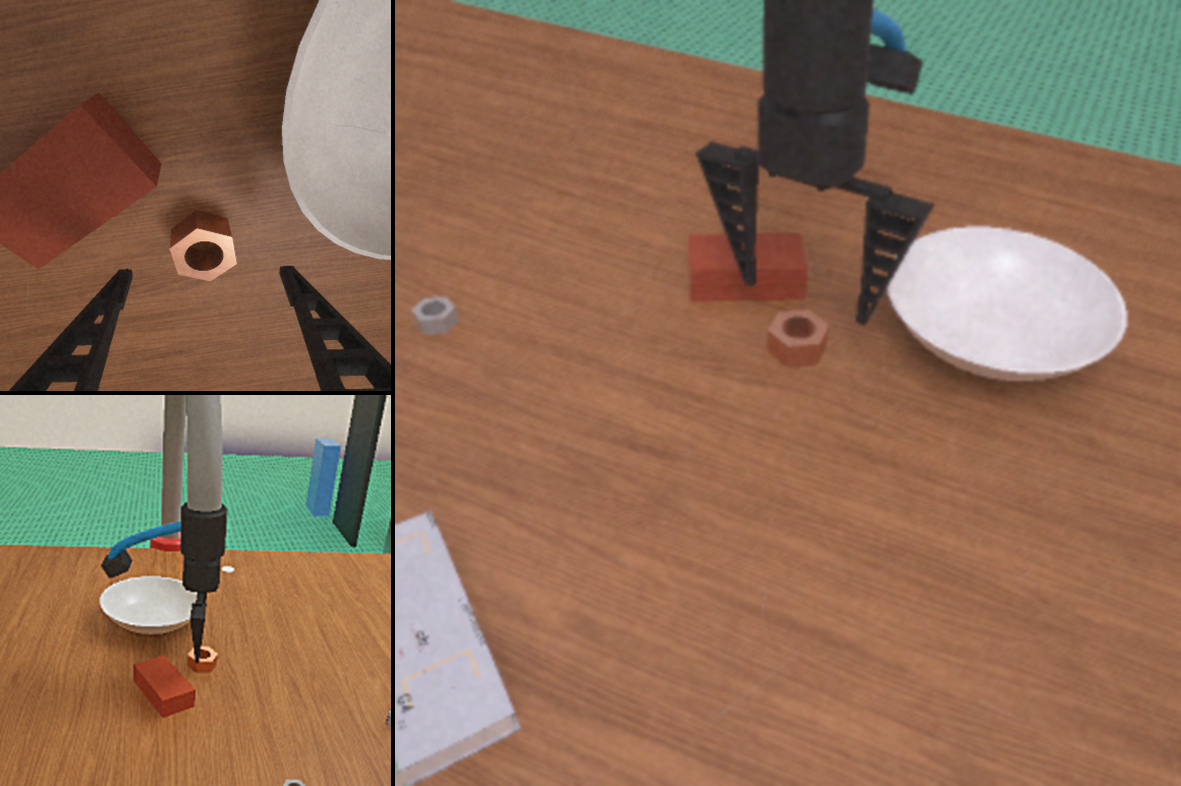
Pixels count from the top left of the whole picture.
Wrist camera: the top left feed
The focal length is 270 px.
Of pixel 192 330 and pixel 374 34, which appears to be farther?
pixel 192 330

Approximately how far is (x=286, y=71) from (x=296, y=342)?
237 millimetres

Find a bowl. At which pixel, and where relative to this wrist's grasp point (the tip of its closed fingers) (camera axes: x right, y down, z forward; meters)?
[381, 126], offset (0.097, -0.080, -0.003)

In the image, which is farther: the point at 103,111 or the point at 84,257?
the point at 84,257

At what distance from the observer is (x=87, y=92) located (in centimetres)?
14.1

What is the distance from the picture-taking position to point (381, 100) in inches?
5.56

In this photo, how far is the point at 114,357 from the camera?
0.838ft

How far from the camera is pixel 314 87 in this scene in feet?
0.411

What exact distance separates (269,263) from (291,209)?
0.158 feet

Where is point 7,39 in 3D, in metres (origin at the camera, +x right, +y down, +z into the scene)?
(-0.086, -0.071, 0.129)

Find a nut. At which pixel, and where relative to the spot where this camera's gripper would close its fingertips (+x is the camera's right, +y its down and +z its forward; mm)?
(203, 259), offset (-1, 1, 35)

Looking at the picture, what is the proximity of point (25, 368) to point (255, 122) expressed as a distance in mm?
296

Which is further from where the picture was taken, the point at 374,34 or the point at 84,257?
the point at 84,257

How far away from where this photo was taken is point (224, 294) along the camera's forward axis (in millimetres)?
218

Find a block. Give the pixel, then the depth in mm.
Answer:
[65,184], 134 mm

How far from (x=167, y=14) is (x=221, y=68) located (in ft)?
0.111

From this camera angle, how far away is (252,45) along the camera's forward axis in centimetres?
13.1

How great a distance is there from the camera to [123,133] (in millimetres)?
137

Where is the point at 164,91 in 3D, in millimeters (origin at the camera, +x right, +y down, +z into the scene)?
(-16, -54, 141)

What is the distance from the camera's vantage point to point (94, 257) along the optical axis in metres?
0.195
